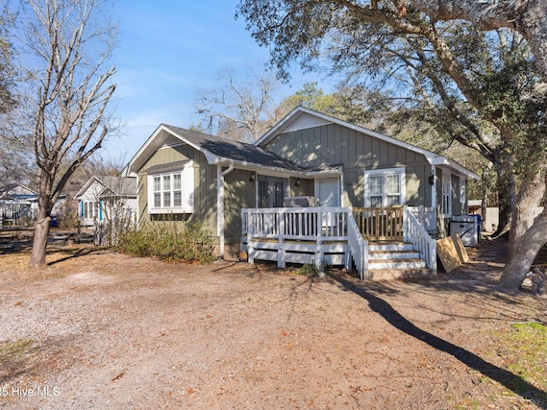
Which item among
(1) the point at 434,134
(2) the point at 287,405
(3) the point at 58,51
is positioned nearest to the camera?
(2) the point at 287,405

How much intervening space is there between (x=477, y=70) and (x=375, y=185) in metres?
4.34

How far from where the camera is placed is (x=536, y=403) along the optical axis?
108 inches

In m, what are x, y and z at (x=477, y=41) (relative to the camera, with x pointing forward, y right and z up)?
(8.78, 5.40, 4.33)

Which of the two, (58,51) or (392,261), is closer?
(392,261)

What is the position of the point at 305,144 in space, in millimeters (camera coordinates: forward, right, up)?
(12968, 1232, 2341)

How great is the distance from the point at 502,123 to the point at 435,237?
501cm

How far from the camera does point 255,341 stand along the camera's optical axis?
418 cm

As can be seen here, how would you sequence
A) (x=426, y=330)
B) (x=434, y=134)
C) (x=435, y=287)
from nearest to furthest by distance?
(x=426, y=330) → (x=435, y=287) → (x=434, y=134)

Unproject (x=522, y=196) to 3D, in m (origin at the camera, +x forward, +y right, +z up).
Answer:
(7.18, 5.41, 0.19)

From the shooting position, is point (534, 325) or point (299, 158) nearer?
point (534, 325)

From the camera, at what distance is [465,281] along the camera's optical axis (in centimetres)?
724

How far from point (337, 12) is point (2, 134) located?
11959 millimetres

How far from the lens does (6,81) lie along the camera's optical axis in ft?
35.2

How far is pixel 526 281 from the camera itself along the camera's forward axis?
714cm

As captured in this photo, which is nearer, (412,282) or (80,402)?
(80,402)

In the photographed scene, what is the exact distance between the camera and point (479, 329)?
174 inches

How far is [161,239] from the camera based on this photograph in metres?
11.0

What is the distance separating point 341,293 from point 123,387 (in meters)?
4.29

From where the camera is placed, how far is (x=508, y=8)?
410 centimetres

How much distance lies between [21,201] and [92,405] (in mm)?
36379

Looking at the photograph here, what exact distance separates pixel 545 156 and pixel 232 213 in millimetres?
7998

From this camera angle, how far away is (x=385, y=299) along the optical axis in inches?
237
